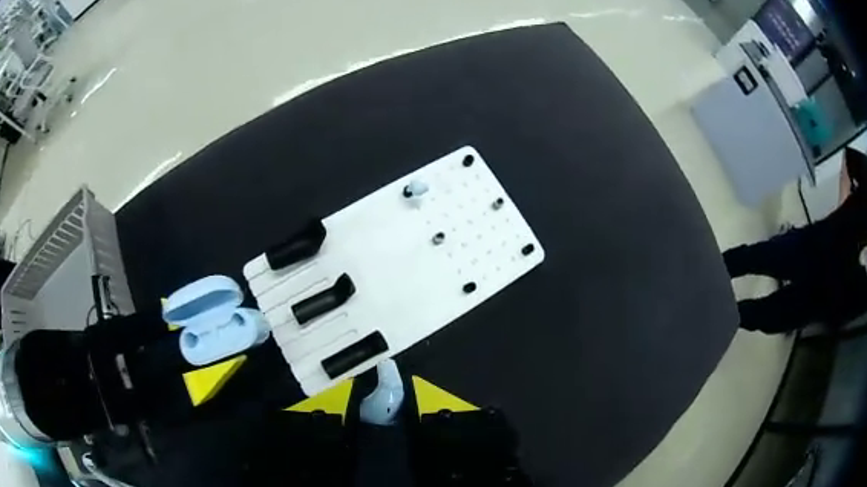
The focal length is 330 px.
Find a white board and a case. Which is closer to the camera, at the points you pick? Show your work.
White board: pixel (428, 236), depth ≈ 33.7 cm
Case: pixel (215, 316), depth ≈ 15.3 cm
Comparison: 15.3 < 33.7
Closer to the camera: case
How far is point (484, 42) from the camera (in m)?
0.413
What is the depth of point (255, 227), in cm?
34.1
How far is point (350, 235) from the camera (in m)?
0.335
